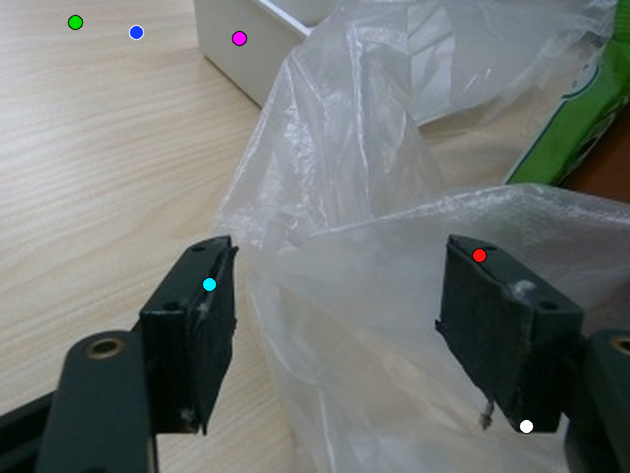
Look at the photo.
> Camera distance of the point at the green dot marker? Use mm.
369 mm.
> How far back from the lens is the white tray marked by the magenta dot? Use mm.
298 mm.
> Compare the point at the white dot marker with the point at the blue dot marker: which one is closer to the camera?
The point at the white dot marker.
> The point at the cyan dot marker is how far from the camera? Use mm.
85 mm.
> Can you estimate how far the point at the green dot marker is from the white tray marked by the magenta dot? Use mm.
180 mm.
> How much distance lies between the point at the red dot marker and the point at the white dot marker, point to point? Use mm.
32 mm.
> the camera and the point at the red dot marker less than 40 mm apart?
No.
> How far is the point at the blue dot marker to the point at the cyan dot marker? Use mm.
372 mm.
